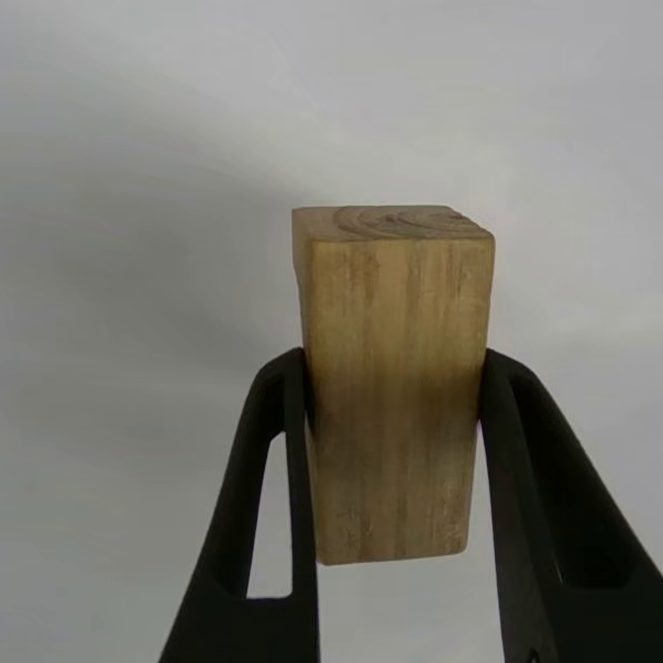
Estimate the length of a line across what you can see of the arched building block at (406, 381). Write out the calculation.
Actual size ≈ 2.7 cm
Edge pixels: (311, 387), (480, 378)
Size in pixels = sqrt((480 - 311)^2 + (387 - 378)^2) = 169 px
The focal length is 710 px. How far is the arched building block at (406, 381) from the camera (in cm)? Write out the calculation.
Distance from the camera = focal length * actual size / size in pixels = 710 * 2.7 / 169 = 11.3 cm
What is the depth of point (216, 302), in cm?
19.3
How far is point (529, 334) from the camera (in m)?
0.216
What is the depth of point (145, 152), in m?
0.176
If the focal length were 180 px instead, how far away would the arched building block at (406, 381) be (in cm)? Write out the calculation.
Distance from the camera = focal length * actual size / size in pixels = 180 * 2.7 / 169 = 2.9 cm
